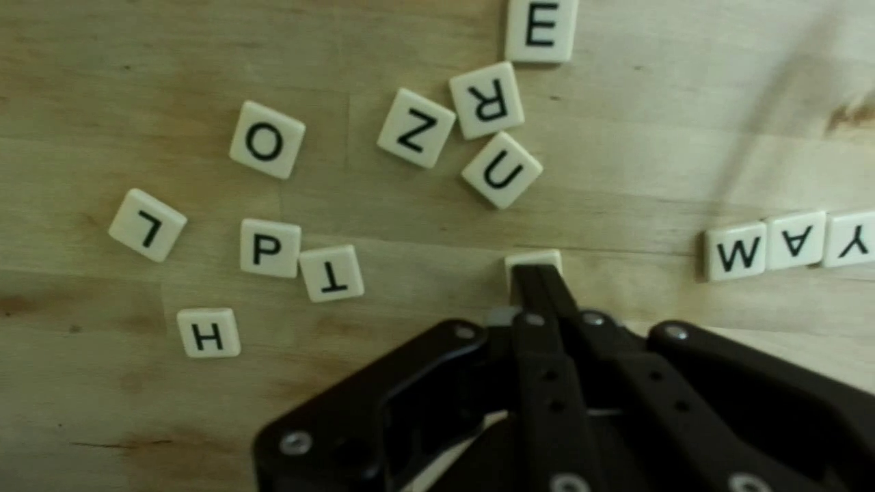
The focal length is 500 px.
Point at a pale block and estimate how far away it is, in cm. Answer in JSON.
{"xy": [502, 171], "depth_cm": 15.5}
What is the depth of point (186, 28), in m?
0.142
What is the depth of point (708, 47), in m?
0.145
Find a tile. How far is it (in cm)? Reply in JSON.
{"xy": [484, 89], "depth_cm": 14.5}
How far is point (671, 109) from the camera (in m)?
0.152
